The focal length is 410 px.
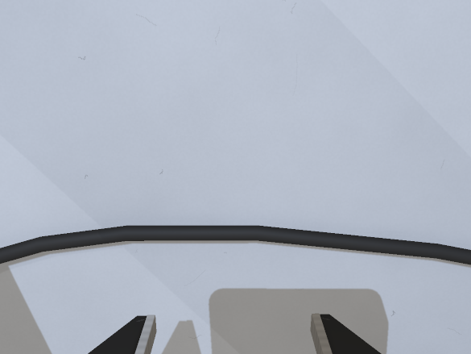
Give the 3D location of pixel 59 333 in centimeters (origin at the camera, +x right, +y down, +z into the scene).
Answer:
(-6.5, 5.8, 15.5)

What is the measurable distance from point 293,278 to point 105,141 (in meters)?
0.08

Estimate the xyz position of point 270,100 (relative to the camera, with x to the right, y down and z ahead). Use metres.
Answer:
(0.011, -0.024, 0.132)

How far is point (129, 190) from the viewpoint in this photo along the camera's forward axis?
140 mm

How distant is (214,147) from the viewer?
13.6 cm

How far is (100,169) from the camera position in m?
0.14

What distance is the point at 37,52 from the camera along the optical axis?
127 mm

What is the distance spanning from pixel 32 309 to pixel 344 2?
0.15m

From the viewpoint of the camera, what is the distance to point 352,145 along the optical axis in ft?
0.45

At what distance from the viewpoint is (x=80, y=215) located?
0.14 m

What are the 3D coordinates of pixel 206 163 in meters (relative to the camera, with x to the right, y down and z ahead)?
(-0.010, -0.005, 0.137)

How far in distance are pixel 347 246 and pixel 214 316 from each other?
55 mm

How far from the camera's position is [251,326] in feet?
0.51

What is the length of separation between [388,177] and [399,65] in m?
0.04

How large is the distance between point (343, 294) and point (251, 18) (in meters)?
0.10

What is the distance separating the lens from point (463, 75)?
0.13 meters

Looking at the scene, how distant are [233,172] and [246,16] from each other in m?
0.05

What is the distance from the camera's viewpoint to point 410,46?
12.7cm
